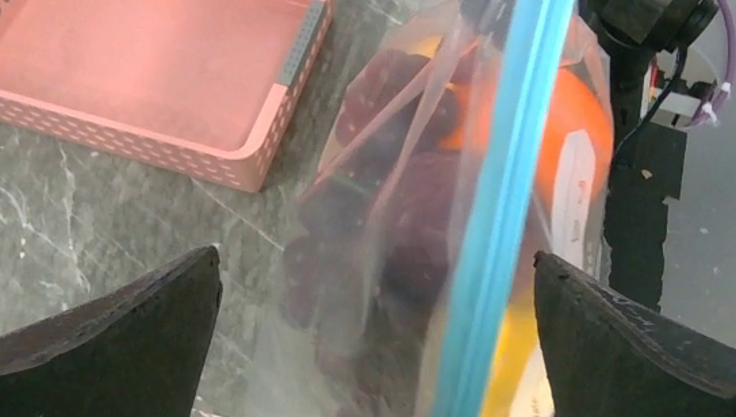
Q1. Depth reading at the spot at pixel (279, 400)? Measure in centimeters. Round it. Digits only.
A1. 41

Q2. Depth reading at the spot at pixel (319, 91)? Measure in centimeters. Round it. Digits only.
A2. 51

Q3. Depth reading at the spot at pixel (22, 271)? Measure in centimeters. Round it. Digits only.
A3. 45

